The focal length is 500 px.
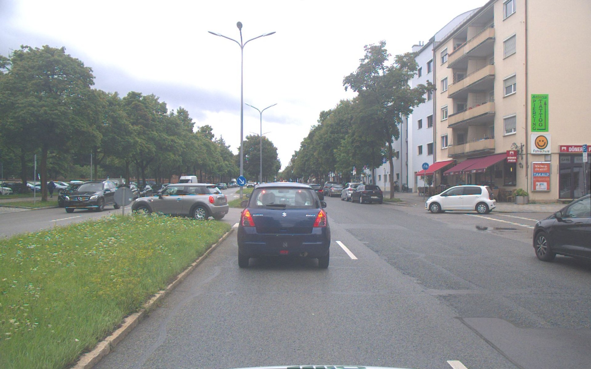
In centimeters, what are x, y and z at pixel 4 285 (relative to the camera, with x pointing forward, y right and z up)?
(584, -348, -117)

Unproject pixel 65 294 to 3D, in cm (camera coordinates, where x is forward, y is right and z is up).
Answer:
(564, -266, -122)

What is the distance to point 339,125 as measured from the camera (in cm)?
6417

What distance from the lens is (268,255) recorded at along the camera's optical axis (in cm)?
916

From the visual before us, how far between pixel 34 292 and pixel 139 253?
236 centimetres

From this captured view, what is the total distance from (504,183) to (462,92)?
10.7 m

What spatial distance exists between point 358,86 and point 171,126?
3158 cm

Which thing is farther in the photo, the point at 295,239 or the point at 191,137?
the point at 191,137

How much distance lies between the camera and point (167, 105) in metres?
61.9

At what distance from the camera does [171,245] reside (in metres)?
9.26

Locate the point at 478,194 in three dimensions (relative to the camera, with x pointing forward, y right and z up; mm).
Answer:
(25804, 9250, -632)

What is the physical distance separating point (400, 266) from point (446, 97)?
43.2m

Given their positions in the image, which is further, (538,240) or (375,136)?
(375,136)

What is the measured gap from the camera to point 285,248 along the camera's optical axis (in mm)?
8510

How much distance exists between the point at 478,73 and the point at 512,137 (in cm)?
723

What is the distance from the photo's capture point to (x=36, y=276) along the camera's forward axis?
6587 mm

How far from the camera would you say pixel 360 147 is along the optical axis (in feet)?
151

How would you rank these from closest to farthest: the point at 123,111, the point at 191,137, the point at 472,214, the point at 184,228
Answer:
the point at 184,228 < the point at 472,214 < the point at 123,111 < the point at 191,137

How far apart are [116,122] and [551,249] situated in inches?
1619

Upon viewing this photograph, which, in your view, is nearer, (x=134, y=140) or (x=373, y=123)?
(x=373, y=123)

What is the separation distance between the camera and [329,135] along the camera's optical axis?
6369 centimetres

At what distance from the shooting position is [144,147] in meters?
53.0

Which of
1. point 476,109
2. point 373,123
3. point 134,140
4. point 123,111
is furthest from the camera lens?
point 123,111
